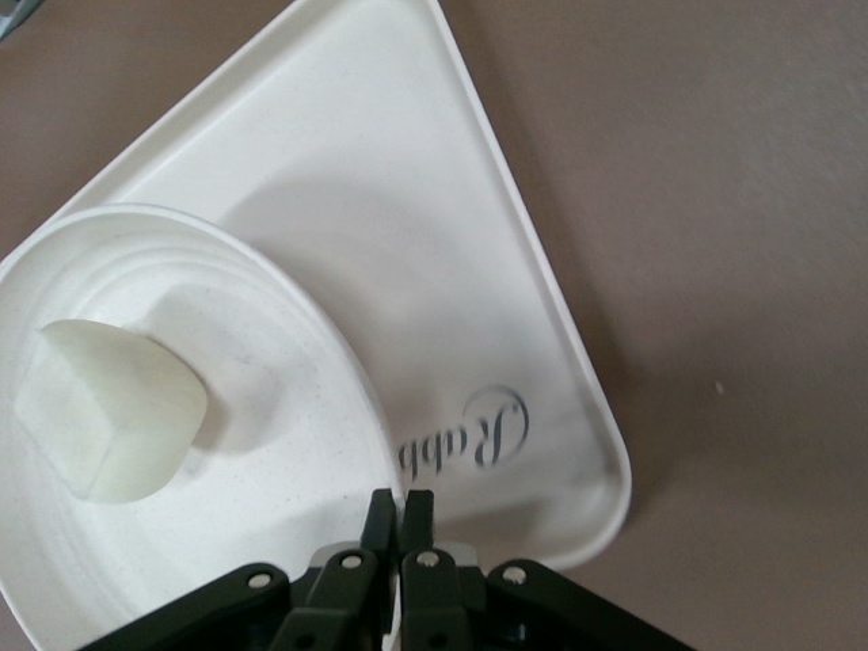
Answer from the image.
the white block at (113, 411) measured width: 5.6 centimeters
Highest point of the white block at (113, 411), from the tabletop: 8.8 centimeters
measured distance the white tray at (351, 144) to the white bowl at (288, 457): 12.2 centimeters
